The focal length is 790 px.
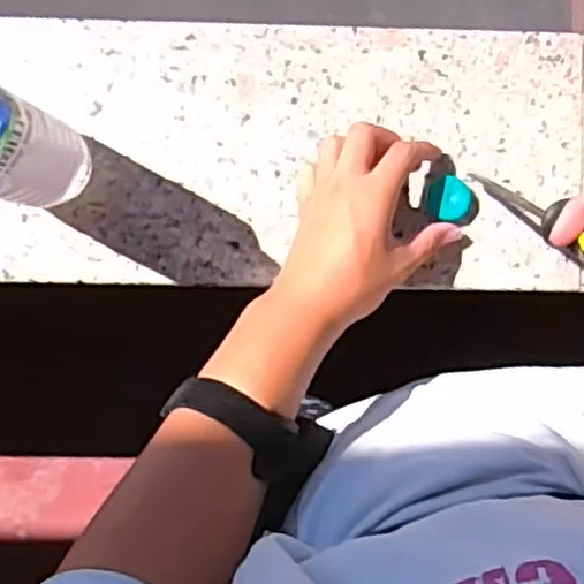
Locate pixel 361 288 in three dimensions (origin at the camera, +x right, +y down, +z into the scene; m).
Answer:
(0.044, -0.002, 0.488)

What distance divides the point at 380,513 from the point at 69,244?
0.302 m

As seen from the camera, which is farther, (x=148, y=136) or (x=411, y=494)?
(x=148, y=136)

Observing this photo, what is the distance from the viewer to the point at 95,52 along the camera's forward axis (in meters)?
0.581

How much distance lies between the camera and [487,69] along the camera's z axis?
55.1cm

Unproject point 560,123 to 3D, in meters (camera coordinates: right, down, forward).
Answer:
(0.193, -0.121, 0.548)

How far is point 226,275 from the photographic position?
0.575 meters

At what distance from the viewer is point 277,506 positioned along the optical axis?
46.1 centimetres

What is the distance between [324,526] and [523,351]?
1.062 feet

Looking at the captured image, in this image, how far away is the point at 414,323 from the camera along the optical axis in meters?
0.707

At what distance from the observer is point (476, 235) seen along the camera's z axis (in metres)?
0.556

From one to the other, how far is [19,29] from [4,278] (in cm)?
17.5

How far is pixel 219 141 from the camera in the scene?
1.874ft

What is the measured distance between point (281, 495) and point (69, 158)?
24.9 centimetres

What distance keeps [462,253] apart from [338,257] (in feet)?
0.382

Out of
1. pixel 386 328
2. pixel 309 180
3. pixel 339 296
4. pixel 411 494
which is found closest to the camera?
pixel 411 494

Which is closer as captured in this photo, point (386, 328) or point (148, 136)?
point (148, 136)

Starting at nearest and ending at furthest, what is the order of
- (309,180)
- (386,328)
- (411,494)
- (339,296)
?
(411,494), (339,296), (309,180), (386,328)

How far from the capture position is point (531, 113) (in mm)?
549

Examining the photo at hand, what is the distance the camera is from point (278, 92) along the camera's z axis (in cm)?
56.7

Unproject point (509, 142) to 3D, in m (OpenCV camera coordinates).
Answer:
(0.156, -0.108, 0.551)

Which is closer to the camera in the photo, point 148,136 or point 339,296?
point 339,296

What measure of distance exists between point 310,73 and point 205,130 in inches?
3.32
